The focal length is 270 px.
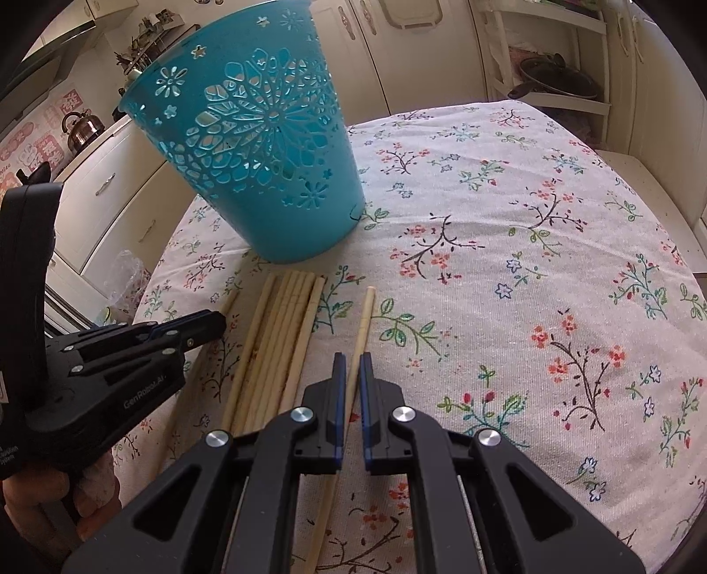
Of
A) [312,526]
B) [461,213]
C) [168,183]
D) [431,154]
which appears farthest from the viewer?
[168,183]

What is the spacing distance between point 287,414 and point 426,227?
0.138 meters

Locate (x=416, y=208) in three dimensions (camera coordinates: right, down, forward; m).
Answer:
(0.044, -0.062, 0.181)

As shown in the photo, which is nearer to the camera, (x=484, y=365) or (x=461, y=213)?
(x=484, y=365)

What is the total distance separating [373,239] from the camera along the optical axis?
6.93 inches

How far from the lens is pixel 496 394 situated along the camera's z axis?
3.94 inches

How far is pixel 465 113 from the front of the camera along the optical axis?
246 millimetres

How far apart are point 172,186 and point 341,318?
4.783 feet

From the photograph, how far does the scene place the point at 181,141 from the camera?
0.097 metres

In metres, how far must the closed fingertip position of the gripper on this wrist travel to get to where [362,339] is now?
0.017

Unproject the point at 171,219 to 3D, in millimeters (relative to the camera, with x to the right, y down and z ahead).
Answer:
(-936, -394, 1127)

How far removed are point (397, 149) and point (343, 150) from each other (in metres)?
0.112

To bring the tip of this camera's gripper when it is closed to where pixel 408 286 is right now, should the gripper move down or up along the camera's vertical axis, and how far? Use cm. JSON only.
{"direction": "up", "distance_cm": 4.2}

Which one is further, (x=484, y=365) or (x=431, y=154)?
(x=431, y=154)

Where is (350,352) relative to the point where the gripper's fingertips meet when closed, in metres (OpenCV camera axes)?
(-0.003, -0.008, 0.007)

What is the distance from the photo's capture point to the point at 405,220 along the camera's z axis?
0.176m

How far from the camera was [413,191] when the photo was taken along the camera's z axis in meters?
0.192

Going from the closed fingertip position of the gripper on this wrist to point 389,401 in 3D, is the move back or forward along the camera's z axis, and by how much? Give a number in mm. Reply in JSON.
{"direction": "back", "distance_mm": 39}

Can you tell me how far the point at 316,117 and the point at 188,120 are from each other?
66mm

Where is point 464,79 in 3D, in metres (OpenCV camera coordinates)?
(0.371, -0.728, 0.639)

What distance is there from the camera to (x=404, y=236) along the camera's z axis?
169 millimetres

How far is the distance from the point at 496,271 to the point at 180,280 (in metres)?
0.268

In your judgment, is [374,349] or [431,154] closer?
[374,349]

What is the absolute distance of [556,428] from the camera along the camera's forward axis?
0.261 ft

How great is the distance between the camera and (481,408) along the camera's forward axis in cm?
9.9

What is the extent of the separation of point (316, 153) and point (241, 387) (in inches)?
5.50

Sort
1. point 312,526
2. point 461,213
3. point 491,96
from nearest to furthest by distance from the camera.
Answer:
point 312,526
point 461,213
point 491,96
